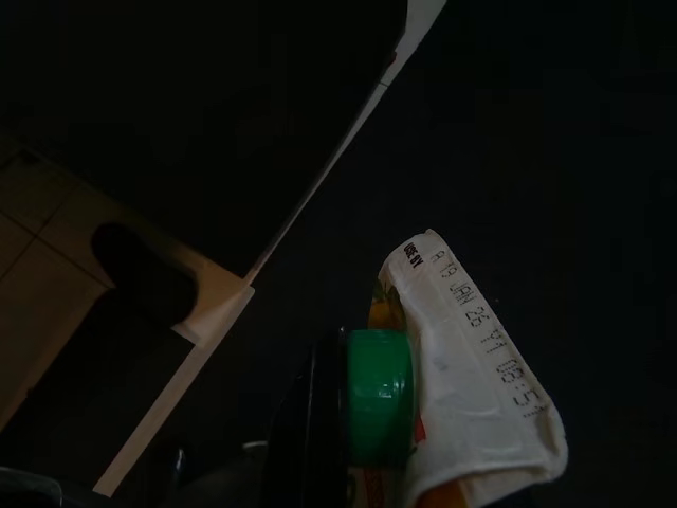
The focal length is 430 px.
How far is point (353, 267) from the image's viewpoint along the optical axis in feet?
2.268

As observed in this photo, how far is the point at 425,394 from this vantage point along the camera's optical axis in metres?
0.078

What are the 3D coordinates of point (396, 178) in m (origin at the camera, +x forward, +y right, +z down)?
(0.725, 0.097, -0.120)

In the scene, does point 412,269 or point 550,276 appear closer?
point 412,269

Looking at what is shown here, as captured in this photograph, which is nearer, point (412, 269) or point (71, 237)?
point (412, 269)

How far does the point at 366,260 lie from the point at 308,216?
0.405 ft

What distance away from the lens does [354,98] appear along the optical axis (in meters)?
0.745

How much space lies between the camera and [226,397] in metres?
0.655

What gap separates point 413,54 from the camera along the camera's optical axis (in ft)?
2.543

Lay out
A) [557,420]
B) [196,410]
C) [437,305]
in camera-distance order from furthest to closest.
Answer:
[196,410] → [437,305] → [557,420]

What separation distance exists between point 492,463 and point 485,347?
2.0cm

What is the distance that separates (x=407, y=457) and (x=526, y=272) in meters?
0.659

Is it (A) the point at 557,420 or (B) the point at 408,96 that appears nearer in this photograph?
(A) the point at 557,420

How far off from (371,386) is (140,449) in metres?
0.700

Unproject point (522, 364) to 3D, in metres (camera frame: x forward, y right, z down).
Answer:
(0.074, 0.032, 0.020)

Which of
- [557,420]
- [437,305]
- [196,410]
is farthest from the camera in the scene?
[196,410]

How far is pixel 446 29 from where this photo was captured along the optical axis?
775 millimetres

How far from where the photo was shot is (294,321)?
26.57 inches

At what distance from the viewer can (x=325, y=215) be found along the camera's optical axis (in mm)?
717

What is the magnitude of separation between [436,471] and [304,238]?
647 millimetres

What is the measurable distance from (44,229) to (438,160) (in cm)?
69.4

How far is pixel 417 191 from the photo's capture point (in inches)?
28.21

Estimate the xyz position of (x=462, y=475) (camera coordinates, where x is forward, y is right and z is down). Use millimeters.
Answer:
(66, 19, 35)
